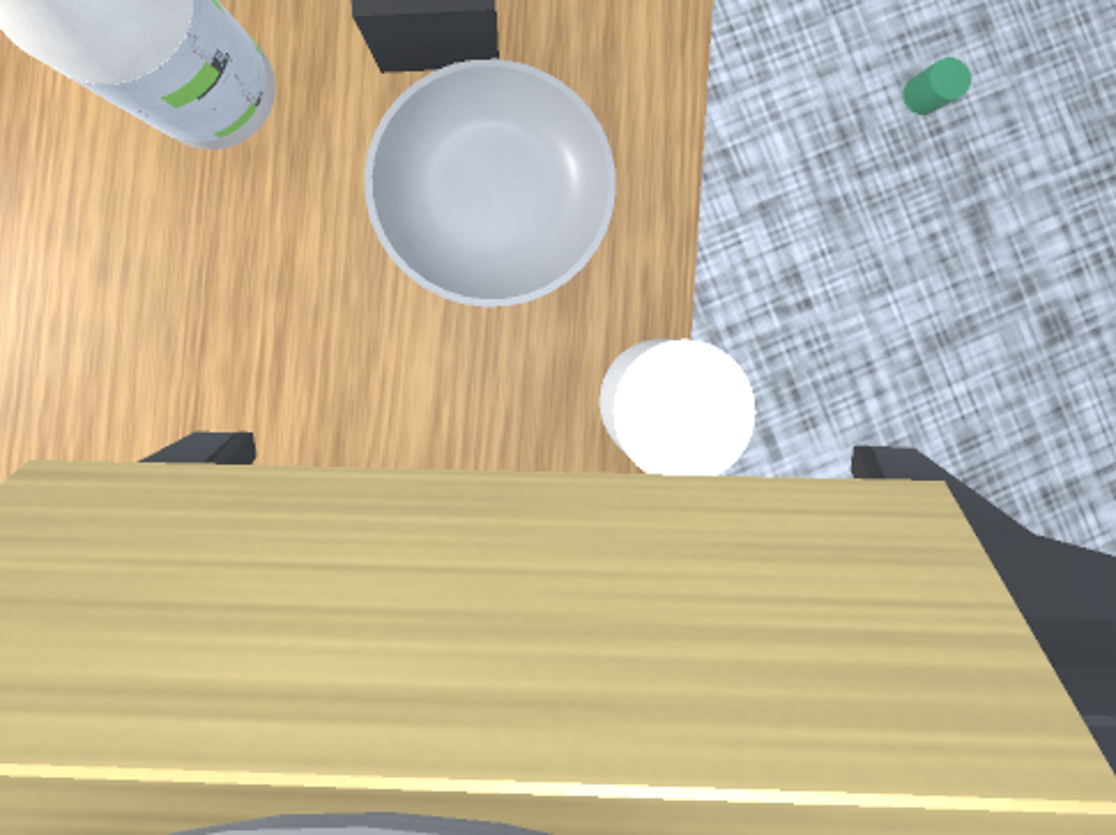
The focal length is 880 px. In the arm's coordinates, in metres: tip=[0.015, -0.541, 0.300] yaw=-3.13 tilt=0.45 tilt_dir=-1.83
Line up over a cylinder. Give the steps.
Cylinder: at (677, 408)
Where the gripper would land: (527, 374)
Error right in the image ≈ 0.054 m
Error up in the image ≈ -0.010 m
Image right, in the arm's axes = (cos(yaw), sin(yaw)) = (cos(-3.13), sin(-3.13)) = (-1.000, -0.012)
Image up, in the arm's axes = (-sin(yaw), cos(yaw)) = (0.012, -1.000)
Move = error right × image right + error up × image up = 0.054 × (-1.000, -0.012) + (-0.010) × (0.012, -1.000) = (-0.054, 0.009) m
Target = tip + move = (0.015, -0.541) + (-0.054, 0.009) = (-0.039, -0.532) m
Length of the move = √((-0.054)² + 0.009²) = 0.055 m
Lined up before the move (within 0.02 m)? 0.055 ≥ 0.02, so no
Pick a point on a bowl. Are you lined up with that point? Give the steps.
Bowl: at (488, 182)
Where the gripper would land: (527, 374)
Error right in the image ≈ -0.017 m
Error up in the image ≈ 0.079 m
Image right, in the arm's axes = (cos(yaw), sin(yaw)) = (cos(-3.13), sin(-3.13)) = (-1.000, -0.012)
Image up, in the arm's axes = (-sin(yaw), cos(yaw)) = (0.012, -1.000)
Move = error right × image right + error up × image up = -0.017 × (-1.000, -0.012) + 0.079 × (0.012, -1.000) = (0.018, -0.079) m
Target = tip + move = (0.015, -0.541) + (0.018, -0.079) = (0.033, -0.620) m
Length of the move = √(0.018² + (-0.079)²) = 0.081 m
Lined up (within 0.02 m)? 0.081 ≥ 0.02, so no
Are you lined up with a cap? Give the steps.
Cap: at (937, 86)
Where the gripper would land: (527, 374)
Error right in the image ≈ 0.166 m
Error up in the image ≈ 0.121 m
Image right, in the arm's axes = (cos(yaw), sin(yaw)) = (cos(-3.13), sin(-3.13)) = (-1.000, -0.012)
Image up, in the arm's axes = (-sin(yaw), cos(yaw)) = (0.012, -1.000)
Move = error right × image right + error up × image up = 0.166 × (-1.000, -0.012) + 0.121 × (0.012, -1.000) = (-0.165, -0.123) m
Target = tip + move = (0.015, -0.541) + (-0.165, -0.123) = (-0.150, -0.664) m
Length of the move = √((-0.165)² + (-0.123)²) = 0.206 m
Lined up (within 0.02 m)? 0.206 ≥ 0.02, so no
